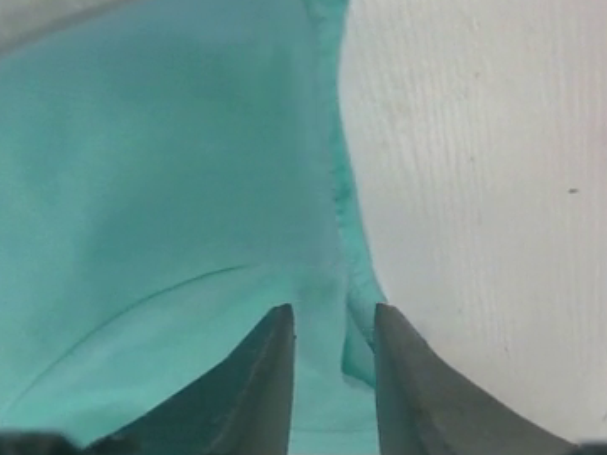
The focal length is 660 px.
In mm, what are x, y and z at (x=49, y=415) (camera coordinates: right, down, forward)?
(-101, 75, 264)

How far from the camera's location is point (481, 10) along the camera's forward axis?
0.733 ft

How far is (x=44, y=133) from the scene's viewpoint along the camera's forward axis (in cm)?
21.3

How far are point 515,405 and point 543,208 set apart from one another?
111mm

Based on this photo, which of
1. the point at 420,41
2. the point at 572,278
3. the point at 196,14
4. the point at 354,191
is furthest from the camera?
the point at 572,278

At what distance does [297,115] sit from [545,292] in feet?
0.476

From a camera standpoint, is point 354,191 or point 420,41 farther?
point 354,191

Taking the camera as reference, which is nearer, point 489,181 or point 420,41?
point 420,41

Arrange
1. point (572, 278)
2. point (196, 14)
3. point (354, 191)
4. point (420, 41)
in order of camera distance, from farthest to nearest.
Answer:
point (572, 278), point (354, 191), point (420, 41), point (196, 14)

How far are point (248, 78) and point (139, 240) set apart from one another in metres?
0.069

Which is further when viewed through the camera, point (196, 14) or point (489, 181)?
point (489, 181)

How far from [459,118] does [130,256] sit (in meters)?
0.129

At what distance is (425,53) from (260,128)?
64 mm

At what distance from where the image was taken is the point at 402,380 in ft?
0.327

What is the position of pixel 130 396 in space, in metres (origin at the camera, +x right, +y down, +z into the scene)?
(-0.068, 0.067, 0.262)

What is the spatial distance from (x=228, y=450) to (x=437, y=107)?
189 millimetres

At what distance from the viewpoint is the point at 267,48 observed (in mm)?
206

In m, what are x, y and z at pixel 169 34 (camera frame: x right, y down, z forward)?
(-0.041, -0.059, 0.204)

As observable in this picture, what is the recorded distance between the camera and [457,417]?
0.084m

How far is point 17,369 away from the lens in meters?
0.255

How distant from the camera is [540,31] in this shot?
0.229 m

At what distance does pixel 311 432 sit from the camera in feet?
0.921

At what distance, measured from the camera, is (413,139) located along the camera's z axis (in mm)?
244
